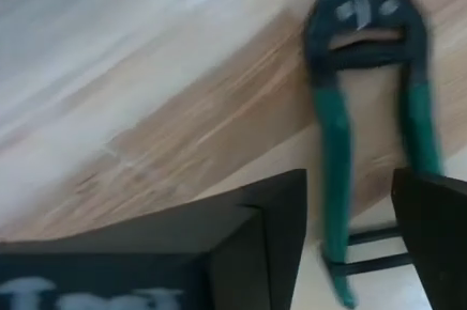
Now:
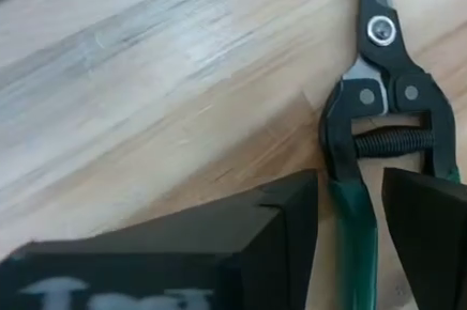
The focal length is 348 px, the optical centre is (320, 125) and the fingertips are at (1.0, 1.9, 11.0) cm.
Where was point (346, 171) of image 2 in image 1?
[327, 81]
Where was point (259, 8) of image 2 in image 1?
out of view
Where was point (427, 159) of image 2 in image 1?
[405, 71]
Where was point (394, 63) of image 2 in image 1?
out of view
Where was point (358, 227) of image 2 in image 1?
[339, 139]
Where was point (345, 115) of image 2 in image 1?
[324, 31]
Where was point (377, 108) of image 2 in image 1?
[353, 24]
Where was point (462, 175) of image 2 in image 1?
[437, 87]
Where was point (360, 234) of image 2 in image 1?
[340, 146]
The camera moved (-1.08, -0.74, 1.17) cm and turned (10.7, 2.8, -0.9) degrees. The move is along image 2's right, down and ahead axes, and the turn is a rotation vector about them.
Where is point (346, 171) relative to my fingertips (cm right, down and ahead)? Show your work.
In image 1: (327, 81)
Lens distortion: small
With the camera's turn undone = (327, 81) rotated by (-10.7, -2.8, 0.9) degrees = (310, 146)
Parallax in x = 310 − 346 = -36 px
Pixels from centre = 310 − 320 = -10 px
Depth = (focal length × move right − pixels from centre × move ahead) / parallax = (348 × (-1.08) − (-10) × 1.17) / (-36) = (-375.84 − (-11.7)) / (-36) = -364.14 / (-36) = 10.1 cm
Right of the camera = (x − centre x) × depth / focal length = (346 − 320) × 10.1 / 348 = 0.8 cm
Down from the camera = (y − centre y) × depth / focal length = (171 − 125) × 10.1 / 348 = 1.3 cm
From the fingertips = (right, down, depth) − fingertips = (0.8, 1.3, 10.1) − (1.0, 1.9, 11.0) = (-0.2, -0.6, -0.9) cm
Is that point where the fingertips would close? yes
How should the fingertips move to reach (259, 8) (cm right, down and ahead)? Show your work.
In image 1: out of view, so can't triangulate
Depth ≈ 10.7 cm
Right of the camera = (x − centre x) × depth / focal length = (259 − 320) × 10.7 / 348 = -1.9 cm
Down from the camera = (y − centre y) × depth / focal length = (8 − 125) × 10.7 / 348 = -3.6 cm
From the fingertips = (right, down, depth) − fingertips = (-1.9, -3.6, 10.7) − (1.0, 1.9, 11.0) = (-2.9, -5.5, -0.3) cm
Is that point where the fingertips would close? no
